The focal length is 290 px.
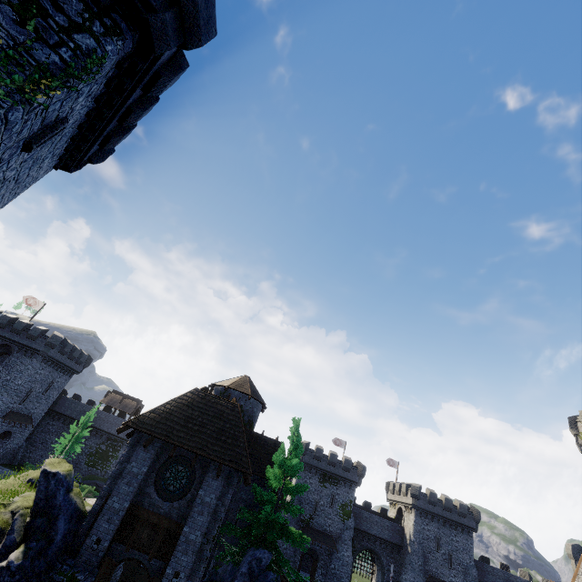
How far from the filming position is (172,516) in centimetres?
1398

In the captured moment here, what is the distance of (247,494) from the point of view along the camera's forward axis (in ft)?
80.6

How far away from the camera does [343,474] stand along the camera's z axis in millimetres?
48188

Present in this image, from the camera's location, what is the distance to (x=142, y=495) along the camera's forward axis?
46.8ft

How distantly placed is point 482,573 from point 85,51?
7246cm

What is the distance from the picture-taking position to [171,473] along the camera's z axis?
15.1 m

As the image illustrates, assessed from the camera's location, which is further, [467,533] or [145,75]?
[467,533]

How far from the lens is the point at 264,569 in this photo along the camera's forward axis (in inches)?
543

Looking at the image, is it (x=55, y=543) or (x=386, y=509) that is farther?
(x=386, y=509)

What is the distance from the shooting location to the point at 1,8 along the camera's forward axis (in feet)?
20.5

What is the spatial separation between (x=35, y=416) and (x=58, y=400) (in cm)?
651

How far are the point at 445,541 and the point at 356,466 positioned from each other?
54.8 feet

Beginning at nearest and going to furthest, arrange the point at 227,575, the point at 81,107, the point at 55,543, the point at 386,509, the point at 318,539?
the point at 81,107
the point at 55,543
the point at 227,575
the point at 318,539
the point at 386,509

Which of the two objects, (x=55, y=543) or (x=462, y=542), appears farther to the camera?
(x=462, y=542)

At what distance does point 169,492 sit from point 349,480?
42.4 meters

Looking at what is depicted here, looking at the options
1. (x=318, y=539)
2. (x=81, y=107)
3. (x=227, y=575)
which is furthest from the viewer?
(x=318, y=539)

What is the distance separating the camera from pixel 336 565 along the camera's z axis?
42.0m

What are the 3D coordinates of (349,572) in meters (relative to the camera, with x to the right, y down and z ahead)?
(8.49, 40.74, 42.12)

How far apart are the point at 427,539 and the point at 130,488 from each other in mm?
52112

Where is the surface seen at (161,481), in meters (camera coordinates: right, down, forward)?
(-6.56, 9.65, 14.74)

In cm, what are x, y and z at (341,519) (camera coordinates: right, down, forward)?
(788, 3571, 4544)

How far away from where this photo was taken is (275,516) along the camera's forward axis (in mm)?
15562

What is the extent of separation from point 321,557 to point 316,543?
1811 millimetres
